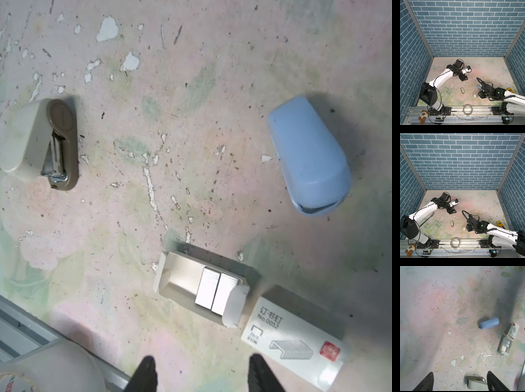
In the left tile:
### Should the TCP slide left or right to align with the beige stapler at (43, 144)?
Left.

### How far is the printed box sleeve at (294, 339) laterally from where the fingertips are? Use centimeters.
My estimate is 5.8 cm right.

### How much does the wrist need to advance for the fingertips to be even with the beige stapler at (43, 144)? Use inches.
Estimated 5.3 in.

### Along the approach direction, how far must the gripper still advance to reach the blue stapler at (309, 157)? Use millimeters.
54 mm ahead.

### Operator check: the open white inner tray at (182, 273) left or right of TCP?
My answer: left.

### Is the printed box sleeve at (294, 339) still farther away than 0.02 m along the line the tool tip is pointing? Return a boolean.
true

